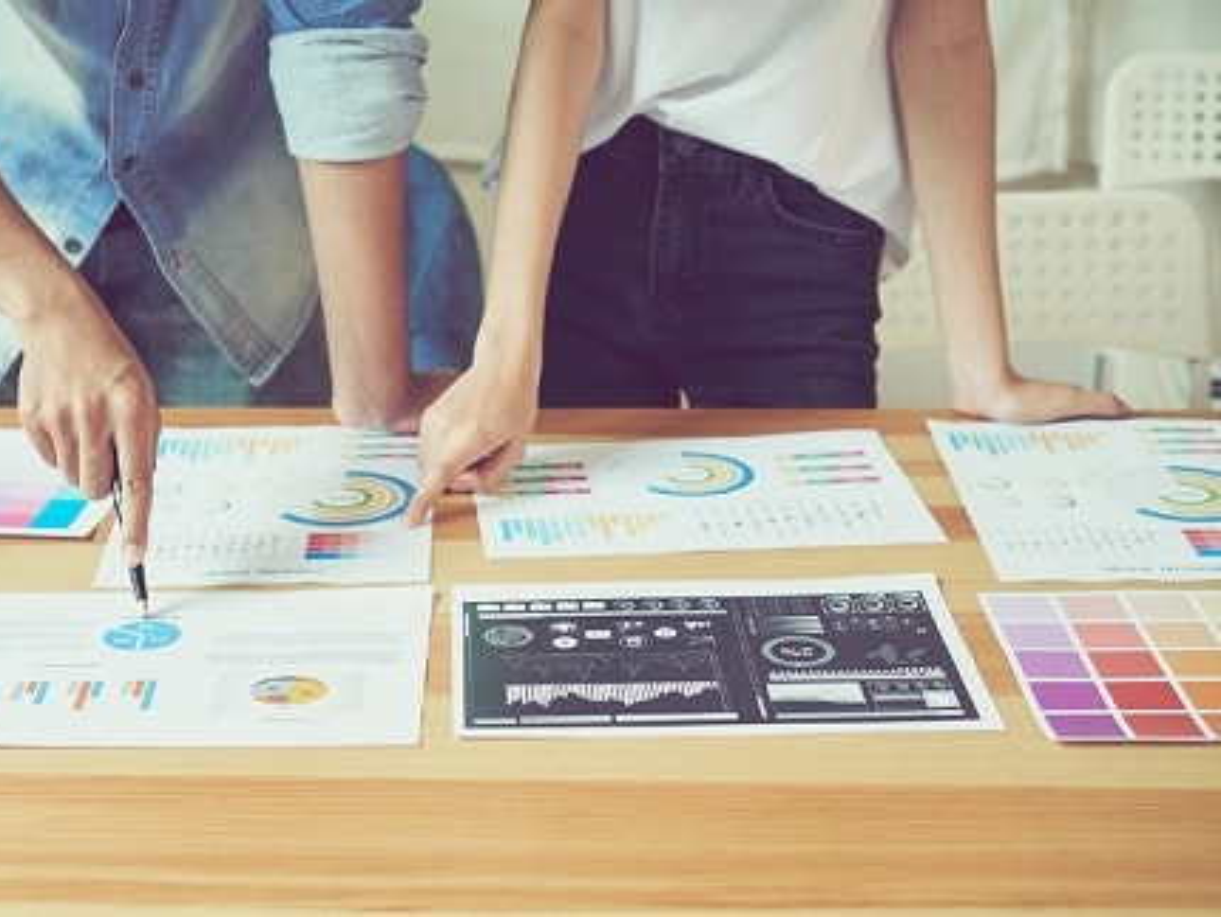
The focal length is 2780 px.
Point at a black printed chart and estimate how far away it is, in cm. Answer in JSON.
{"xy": [714, 660], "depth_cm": 155.4}
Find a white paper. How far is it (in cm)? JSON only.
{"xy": [174, 671], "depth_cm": 155.5}
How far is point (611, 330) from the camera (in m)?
2.03
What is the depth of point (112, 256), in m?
2.01
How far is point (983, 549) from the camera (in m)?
1.68
